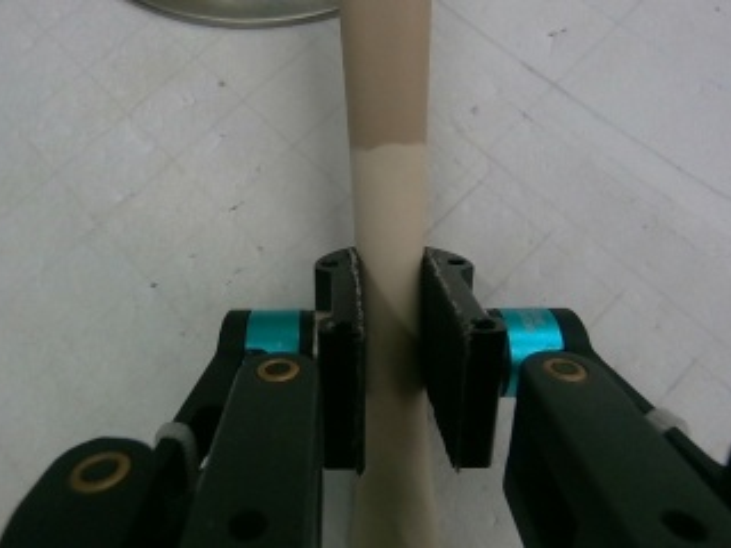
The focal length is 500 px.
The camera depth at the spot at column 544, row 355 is seven centimetres.
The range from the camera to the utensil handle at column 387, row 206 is nine centimetres.
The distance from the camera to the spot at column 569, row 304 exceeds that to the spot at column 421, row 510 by two centimetres.
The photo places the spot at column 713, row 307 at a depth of eleven centimetres.
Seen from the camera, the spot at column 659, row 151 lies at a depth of twelve centimetres.
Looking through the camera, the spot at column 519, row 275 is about eleven centimetres away.
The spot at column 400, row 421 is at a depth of nine centimetres.
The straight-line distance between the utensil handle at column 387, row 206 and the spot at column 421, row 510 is five centimetres.
